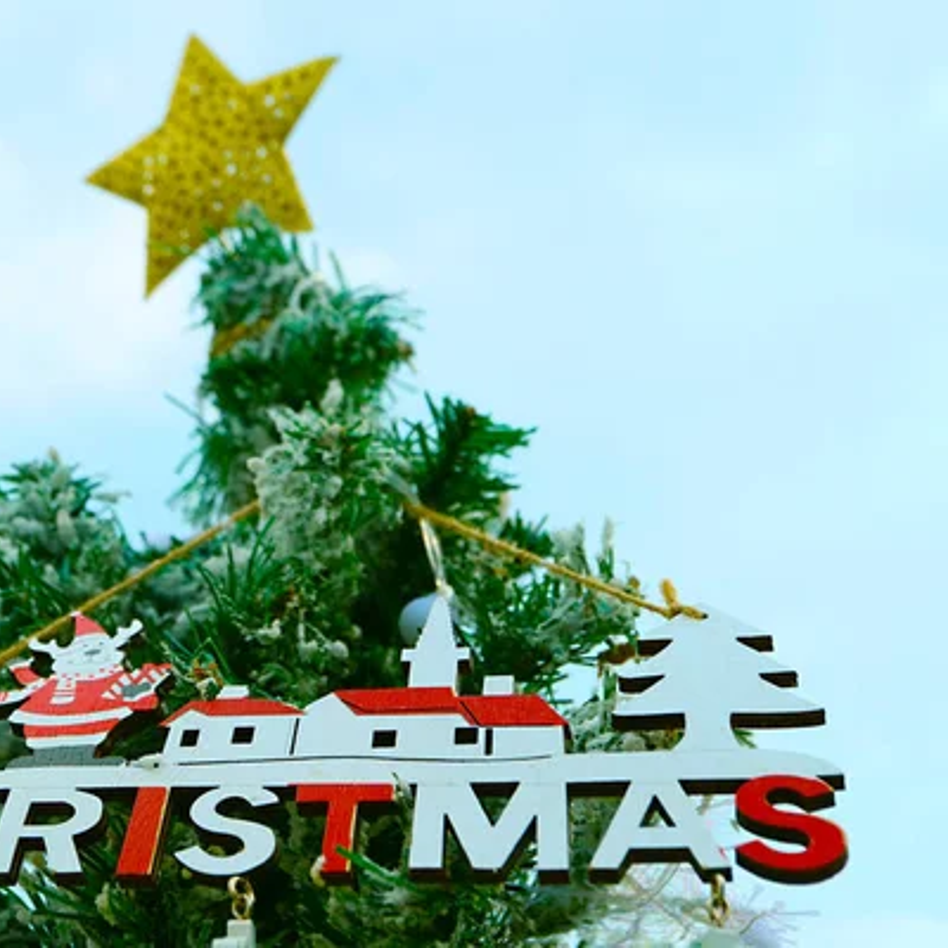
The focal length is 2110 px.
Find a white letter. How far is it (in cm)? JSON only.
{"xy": [489, 835], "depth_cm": 50.7}
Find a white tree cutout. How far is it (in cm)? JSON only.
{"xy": [709, 683], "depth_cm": 53.7}
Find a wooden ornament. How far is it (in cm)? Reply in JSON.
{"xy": [337, 769], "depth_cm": 53.3}
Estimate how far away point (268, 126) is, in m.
0.854
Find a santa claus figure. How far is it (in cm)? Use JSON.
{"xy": [79, 695], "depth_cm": 57.9}
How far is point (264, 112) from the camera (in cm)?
85.3
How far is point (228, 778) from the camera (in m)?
0.537
